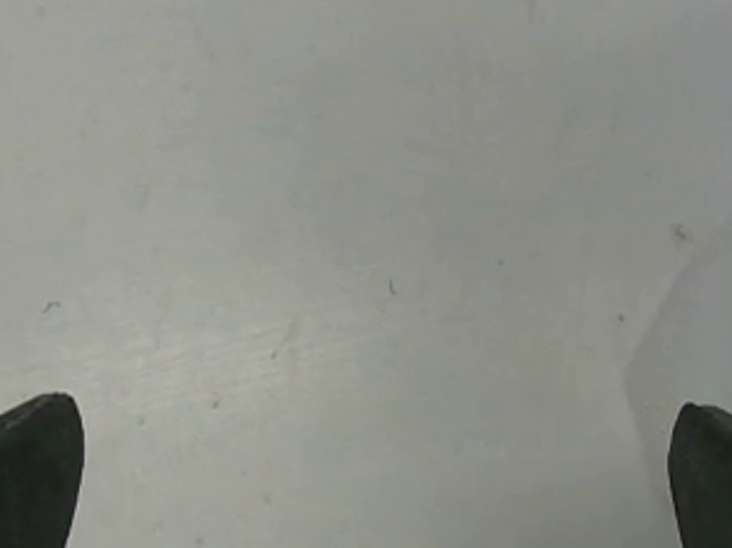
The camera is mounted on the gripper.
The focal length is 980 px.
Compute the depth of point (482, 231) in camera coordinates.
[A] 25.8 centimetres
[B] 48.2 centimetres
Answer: [B] 48.2 centimetres
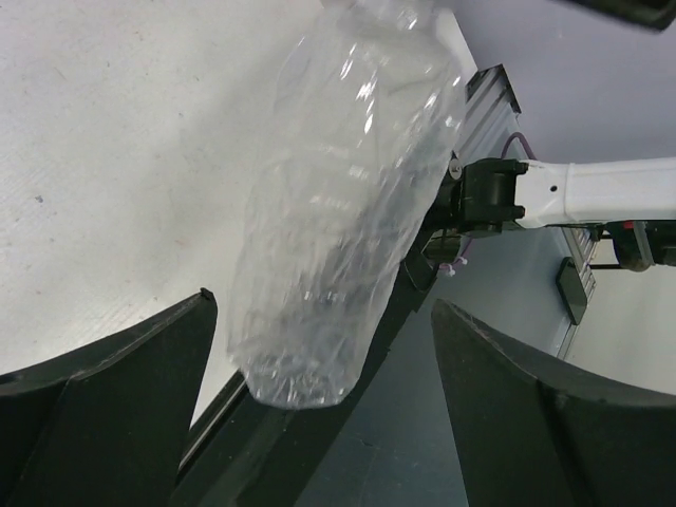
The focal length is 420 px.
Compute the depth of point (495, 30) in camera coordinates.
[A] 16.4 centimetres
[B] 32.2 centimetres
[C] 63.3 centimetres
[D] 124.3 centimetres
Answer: [C] 63.3 centimetres
